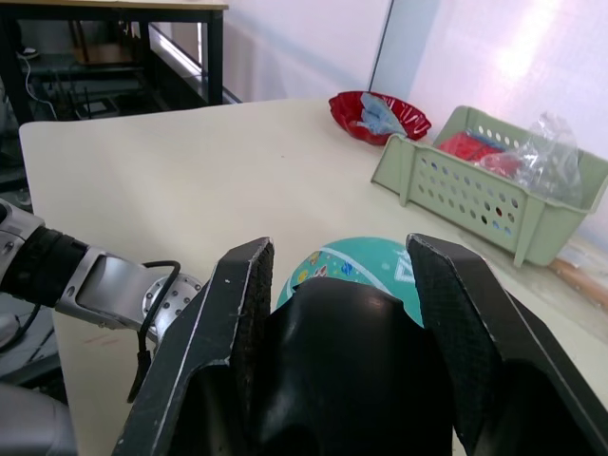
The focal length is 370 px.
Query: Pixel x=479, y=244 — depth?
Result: 22.7 in
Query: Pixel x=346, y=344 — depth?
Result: 2.8 in
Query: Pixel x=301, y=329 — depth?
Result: 2.9 in
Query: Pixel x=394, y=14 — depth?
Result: 37.7 in
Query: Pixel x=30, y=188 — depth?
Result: 21.4 in
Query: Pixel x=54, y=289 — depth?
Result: 11.6 in
